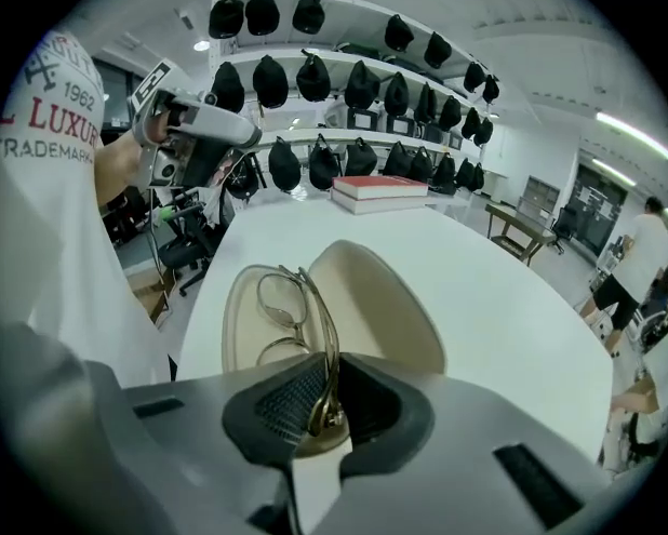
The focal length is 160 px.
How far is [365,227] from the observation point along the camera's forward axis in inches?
13.46

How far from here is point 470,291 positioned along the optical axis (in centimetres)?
19.5

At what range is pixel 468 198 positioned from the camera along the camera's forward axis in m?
1.246

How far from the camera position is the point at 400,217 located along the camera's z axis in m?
0.390

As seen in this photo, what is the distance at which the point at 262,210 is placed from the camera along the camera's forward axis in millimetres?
463

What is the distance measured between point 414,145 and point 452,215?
41.78 inches

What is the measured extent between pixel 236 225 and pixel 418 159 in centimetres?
106.4

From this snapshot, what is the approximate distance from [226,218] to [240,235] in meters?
0.931

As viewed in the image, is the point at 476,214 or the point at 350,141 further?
the point at 476,214

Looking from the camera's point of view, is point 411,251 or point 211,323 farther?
point 411,251

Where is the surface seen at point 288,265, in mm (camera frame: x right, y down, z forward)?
(-69, -3, 239)

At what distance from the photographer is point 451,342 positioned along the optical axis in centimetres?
14.1

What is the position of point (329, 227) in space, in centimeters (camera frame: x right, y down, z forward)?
(-1.1, -8.6, 34.3)

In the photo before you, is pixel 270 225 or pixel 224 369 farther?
pixel 270 225

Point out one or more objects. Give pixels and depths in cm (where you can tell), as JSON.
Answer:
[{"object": "open beige glasses case", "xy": [389, 312]}, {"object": "red book", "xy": [379, 191], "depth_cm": 37.6}]

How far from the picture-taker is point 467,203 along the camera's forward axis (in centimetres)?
127.0

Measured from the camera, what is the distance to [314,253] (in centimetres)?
26.5

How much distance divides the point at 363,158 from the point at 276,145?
0.429 meters
